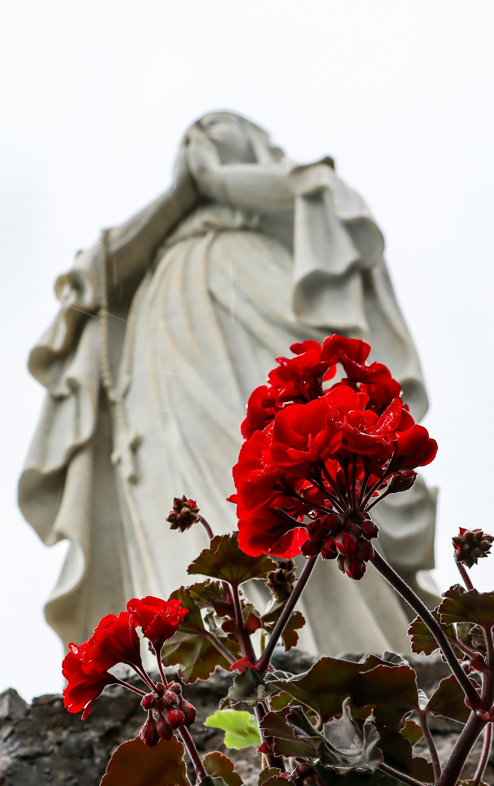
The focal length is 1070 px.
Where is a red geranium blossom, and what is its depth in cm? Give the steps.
Position in the image: (324, 455)
Opposite edges: (291, 554), (362, 342)
Size in the image = sqrt((362 - 291)^2 + (554 - 342)^2) = 224 px
Actual size: about 10.0 cm
Distance from the camera = focal length * actual size / size in the image = 1070 * 10.0 / 224 = 47.8 cm
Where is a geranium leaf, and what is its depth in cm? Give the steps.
Position in the image: (323, 684)
Opposite edges: (266, 684), (381, 662)
Size in the image = sqrt((381 - 266)^2 + (684 - 662)^2) = 117 px
Actual size: about 5.6 cm
Distance from the camera = focal length * actual size / size in the image = 1070 * 5.6 / 117 = 51.2 cm
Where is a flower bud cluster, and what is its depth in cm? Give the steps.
Position in the image: (342, 540)
Opposite edges: (308, 534), (371, 545)
Size in the image = sqrt((371 - 308)^2 + (545 - 534)^2) = 64 px
Actual size: about 2.7 cm
Distance from the camera = focal length * actual size / size in the image = 1070 * 2.7 / 64 = 45.1 cm
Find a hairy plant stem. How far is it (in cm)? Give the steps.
Position in the image: (430, 625)
Opposite edges: (375, 551), (479, 705)
Size in the image = sqrt((479 - 375)^2 + (705 - 551)^2) = 186 px
Actual size: about 8.0 cm
Distance from the camera = focal length * actual size / size in the image = 1070 * 8.0 / 186 = 46.0 cm
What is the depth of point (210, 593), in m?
0.62
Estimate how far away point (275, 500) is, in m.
0.48
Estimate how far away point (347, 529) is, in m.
0.45
